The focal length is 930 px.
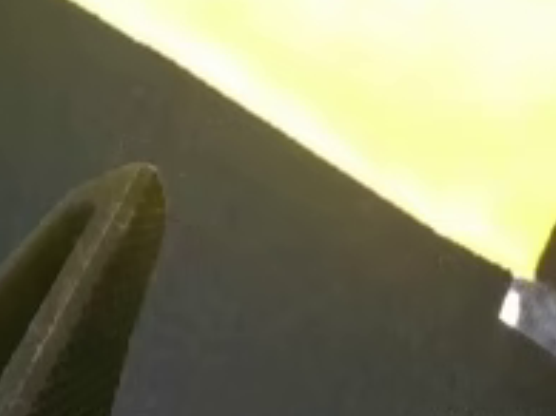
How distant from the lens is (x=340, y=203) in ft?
0.673

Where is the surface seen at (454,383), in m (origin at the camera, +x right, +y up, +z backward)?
(0.039, -0.038, -0.197)

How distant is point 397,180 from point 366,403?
58mm

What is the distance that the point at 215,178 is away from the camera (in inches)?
8.79

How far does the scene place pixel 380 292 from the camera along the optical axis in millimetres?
203

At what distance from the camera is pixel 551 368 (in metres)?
0.183

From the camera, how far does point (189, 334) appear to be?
0.777 ft

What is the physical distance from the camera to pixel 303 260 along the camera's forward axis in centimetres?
21.4

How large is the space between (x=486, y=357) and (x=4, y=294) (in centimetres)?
11.8

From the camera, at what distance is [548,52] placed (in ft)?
0.531

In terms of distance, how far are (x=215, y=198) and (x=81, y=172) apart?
0.139 ft

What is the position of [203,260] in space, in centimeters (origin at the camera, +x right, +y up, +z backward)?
(-1.7, -1.3, -23.0)

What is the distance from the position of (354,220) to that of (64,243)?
0.339 feet

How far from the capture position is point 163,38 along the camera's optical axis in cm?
20.9

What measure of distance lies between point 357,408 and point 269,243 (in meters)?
0.043

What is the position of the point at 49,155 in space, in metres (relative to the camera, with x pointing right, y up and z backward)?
(-0.058, 0.013, -0.252)

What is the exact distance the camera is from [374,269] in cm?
20.3

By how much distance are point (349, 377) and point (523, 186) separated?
0.224 feet
